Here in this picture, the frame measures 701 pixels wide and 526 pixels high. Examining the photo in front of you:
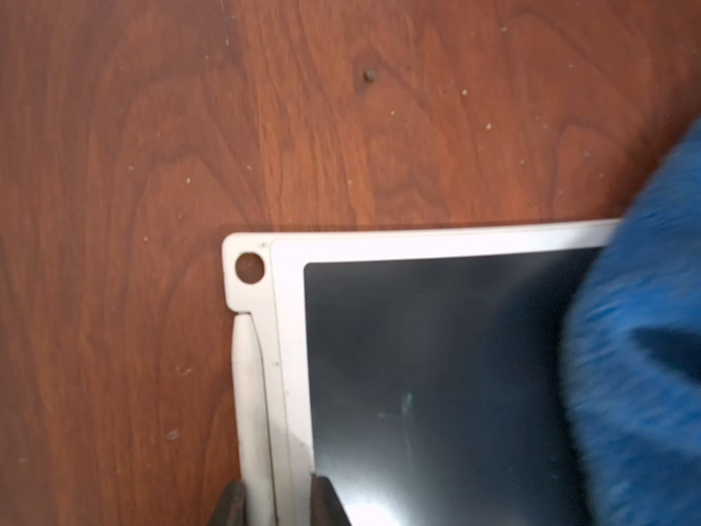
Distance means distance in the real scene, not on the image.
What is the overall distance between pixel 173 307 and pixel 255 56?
6.6 centimetres

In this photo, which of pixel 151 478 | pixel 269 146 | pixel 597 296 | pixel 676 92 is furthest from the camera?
pixel 676 92

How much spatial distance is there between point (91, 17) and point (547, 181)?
133 mm

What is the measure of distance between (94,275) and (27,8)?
0.207 feet

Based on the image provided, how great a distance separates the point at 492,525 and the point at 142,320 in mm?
105

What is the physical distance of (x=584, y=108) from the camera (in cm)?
12.9

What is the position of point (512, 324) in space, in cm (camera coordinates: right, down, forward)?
(4.6, 1.7, 11.5)

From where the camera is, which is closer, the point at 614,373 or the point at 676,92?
the point at 614,373

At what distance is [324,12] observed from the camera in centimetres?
10.4

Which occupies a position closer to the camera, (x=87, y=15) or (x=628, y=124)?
(x=87, y=15)

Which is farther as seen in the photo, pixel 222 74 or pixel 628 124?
pixel 628 124

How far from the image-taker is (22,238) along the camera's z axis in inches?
2.81

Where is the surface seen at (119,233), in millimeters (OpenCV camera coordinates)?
(-57, -7, 79)

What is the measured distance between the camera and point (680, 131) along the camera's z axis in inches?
5.51

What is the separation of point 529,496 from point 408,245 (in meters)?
0.073

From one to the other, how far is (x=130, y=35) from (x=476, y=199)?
0.102 metres

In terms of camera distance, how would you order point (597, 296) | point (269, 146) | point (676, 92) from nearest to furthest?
point (269, 146)
point (597, 296)
point (676, 92)

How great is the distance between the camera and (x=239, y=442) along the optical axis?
0.263 feet

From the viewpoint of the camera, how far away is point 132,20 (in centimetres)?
8.6

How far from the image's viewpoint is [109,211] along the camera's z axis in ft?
0.258

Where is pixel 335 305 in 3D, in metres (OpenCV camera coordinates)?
(-0.005, 0.011, 0.096)

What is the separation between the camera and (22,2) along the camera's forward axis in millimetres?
76

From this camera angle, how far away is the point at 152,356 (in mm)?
78
